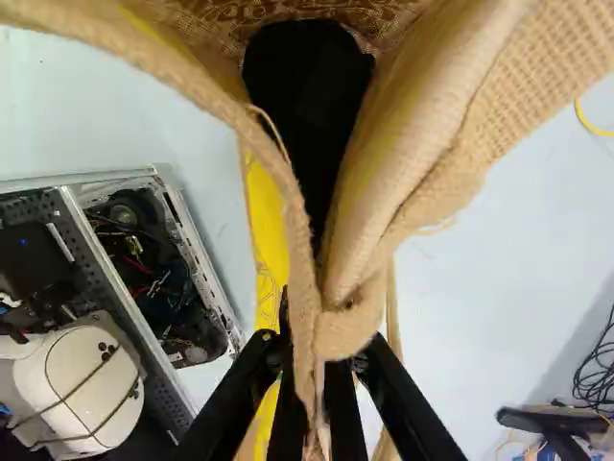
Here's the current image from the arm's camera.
[request] What is the depth value of the point at x=430, y=441?
a: 20.7 cm
b: 12.7 cm
c: 7.8 cm
[reply] c
[request] What is the depth value of the point at x=165, y=429?
a: 86.2 cm
b: 39.6 cm
[reply] b
[request] What is the depth value of the point at x=65, y=202?
a: 28.6 cm
b: 57.7 cm
[reply] a
[request] What is the depth value of the point at x=176, y=103?
a: 12.3 cm
b: 52.4 cm
c: 25.4 cm
[reply] b
[request] What is the depth value of the point at x=229, y=409?
a: 9.0 cm
b: 13.2 cm
[reply] a
[request] What is the depth value of the point at x=170, y=211?
a: 16.8 cm
b: 53.0 cm
c: 36.1 cm
d: 24.6 cm
[reply] b
